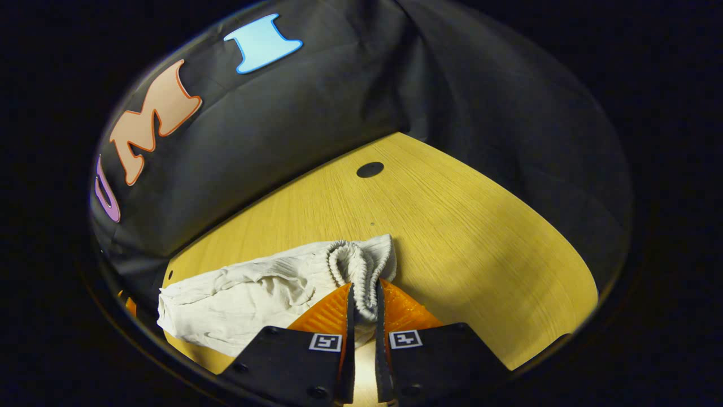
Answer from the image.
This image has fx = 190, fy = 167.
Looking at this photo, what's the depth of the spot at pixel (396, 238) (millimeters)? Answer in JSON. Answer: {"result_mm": 195}
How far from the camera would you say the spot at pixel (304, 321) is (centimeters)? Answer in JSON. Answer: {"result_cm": 7.3}
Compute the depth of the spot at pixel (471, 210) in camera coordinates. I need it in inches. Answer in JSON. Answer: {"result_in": 7.4}
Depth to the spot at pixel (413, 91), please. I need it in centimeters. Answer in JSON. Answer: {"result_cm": 38.3}
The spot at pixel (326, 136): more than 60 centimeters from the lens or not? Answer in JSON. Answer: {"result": false}
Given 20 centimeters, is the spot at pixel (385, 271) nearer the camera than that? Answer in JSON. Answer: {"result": true}
